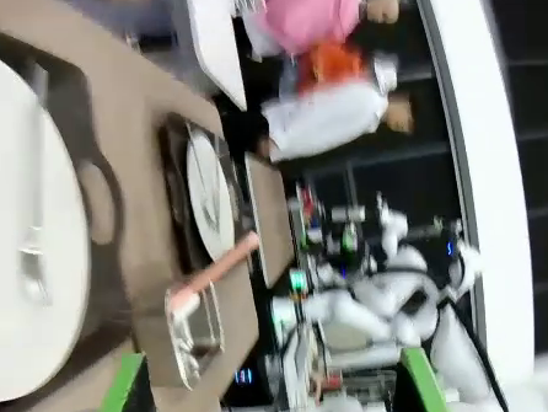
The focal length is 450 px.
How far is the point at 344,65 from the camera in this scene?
266.4cm

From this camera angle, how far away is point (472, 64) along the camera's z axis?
3.897 m

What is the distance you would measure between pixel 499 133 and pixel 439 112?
628mm

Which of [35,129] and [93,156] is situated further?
[93,156]

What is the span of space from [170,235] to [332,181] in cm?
374.0

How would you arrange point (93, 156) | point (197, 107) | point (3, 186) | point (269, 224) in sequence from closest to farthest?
point (3, 186) < point (93, 156) < point (197, 107) < point (269, 224)

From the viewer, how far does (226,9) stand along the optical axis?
1549 mm

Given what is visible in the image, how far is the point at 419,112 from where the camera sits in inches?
163.01

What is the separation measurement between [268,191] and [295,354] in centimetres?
87.9

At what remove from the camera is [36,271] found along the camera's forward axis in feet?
1.080

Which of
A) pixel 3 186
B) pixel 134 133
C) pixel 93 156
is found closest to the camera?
pixel 3 186

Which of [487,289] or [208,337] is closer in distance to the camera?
[208,337]

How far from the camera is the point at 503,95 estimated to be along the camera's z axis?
152.28 inches

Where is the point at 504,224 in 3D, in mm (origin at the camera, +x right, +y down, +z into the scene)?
(2224, 150, 3920)

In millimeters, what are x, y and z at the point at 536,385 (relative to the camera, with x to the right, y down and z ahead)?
(2787, 1842, 3872)

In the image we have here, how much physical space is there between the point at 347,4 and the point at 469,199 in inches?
98.10

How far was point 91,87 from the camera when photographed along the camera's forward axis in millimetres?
504

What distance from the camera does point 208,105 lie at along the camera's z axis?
105.1cm

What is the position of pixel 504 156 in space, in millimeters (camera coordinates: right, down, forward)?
(2212, -500, 3896)

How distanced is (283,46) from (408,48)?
7.343 feet

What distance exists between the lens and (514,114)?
386.3 cm

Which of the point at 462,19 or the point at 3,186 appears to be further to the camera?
the point at 462,19

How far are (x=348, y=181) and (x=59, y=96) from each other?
399.4 cm
